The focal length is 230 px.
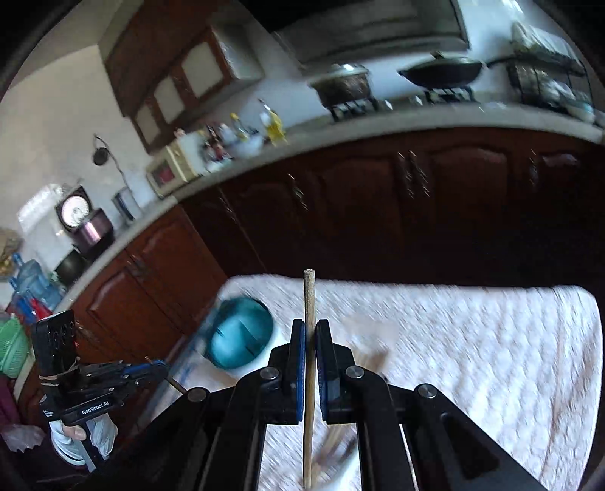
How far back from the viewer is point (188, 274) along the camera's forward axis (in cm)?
126.4

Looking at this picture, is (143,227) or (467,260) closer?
(467,260)

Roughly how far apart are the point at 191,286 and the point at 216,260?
24.5 cm

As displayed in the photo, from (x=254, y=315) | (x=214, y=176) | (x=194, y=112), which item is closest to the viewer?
(x=254, y=315)

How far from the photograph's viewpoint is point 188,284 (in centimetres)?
126.8

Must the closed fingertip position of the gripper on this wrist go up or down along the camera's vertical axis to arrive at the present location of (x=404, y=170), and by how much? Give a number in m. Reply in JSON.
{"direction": "up", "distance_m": 0.343}

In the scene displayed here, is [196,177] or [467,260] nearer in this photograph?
[467,260]

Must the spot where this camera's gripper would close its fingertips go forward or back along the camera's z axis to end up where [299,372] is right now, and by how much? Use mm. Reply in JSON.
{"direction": "back", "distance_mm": 42}

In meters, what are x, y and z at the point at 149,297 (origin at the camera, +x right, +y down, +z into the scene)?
(-0.835, 0.160, 1.050)

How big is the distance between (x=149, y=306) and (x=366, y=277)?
1.127m

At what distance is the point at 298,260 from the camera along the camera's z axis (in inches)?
43.92

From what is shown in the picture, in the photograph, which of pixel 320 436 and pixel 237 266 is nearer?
pixel 320 436

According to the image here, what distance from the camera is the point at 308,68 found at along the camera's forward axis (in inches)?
35.28

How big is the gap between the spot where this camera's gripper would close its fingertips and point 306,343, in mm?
12

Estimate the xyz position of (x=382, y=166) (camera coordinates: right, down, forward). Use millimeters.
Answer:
(247, -322, 658)

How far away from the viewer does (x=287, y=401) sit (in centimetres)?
7.5

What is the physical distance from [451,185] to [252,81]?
1.164 m

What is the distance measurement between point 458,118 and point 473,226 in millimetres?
375

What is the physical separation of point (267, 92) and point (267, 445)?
1.542m

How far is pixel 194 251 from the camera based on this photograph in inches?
50.74

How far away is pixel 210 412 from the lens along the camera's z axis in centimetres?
6.7

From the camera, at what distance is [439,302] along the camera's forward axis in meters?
0.321

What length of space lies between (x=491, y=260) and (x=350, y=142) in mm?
679

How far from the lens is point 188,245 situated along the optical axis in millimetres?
1254

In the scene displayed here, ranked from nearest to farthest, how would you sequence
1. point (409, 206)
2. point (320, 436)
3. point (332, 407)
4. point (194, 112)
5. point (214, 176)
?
point (332, 407)
point (320, 436)
point (409, 206)
point (214, 176)
point (194, 112)

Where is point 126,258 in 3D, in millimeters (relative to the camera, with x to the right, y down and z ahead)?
(-901, -47, 925)

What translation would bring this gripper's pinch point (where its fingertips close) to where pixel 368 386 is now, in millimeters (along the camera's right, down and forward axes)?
(22, 7, -55)
